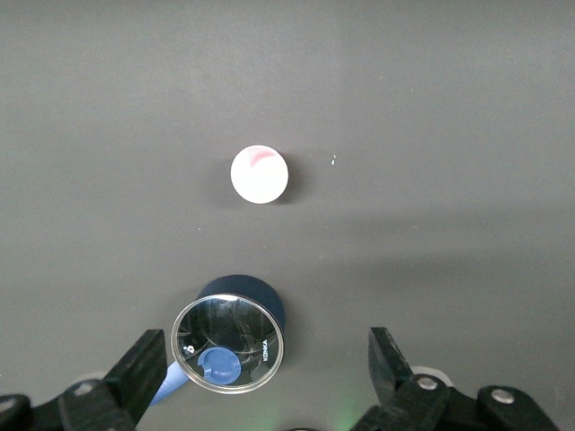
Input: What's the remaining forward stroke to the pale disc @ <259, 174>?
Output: In the pointing direction, the distance still to close between the jaws and the pale disc @ <259, 174> is 0.321 metres.
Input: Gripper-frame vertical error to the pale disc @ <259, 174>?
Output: In the tool frame, the vertical correction needed to align with the pale disc @ <259, 174> is 0.095 metres up.
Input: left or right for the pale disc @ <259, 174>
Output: With respect to the fingers, the pale disc @ <259, 174> is located on the left.
